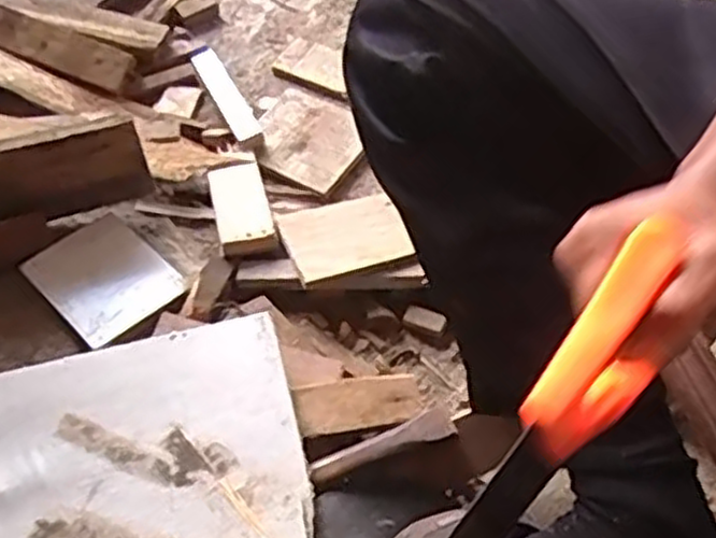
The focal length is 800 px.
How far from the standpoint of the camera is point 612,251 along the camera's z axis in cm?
35.4

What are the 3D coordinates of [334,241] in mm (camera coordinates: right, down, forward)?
(-22, -27, 780)

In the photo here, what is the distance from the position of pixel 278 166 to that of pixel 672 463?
0.519 metres

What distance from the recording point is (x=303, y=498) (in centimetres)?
58.9

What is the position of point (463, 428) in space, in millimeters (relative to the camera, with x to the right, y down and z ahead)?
(85, 128, 642)

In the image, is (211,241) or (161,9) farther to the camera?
(161,9)

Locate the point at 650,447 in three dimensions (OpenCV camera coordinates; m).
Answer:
(0.189, 0.115, 0.516)

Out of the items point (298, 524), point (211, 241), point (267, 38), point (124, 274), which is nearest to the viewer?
point (298, 524)

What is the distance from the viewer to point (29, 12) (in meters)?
0.970

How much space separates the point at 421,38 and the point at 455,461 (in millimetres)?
325

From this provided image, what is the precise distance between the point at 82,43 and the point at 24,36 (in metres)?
0.067

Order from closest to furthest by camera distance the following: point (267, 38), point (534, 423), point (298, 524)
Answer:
point (534, 423)
point (298, 524)
point (267, 38)

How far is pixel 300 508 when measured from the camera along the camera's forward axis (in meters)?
0.585

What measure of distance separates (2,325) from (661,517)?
0.570 meters

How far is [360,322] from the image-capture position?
753mm

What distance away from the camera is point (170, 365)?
2.137 ft

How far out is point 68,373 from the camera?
65.2cm

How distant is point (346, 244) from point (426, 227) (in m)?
0.199

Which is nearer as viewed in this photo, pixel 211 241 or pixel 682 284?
pixel 682 284

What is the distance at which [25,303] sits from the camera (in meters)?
0.739

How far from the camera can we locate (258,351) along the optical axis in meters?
0.651

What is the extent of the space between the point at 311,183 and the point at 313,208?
4.5cm

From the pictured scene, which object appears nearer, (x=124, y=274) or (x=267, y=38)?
(x=124, y=274)
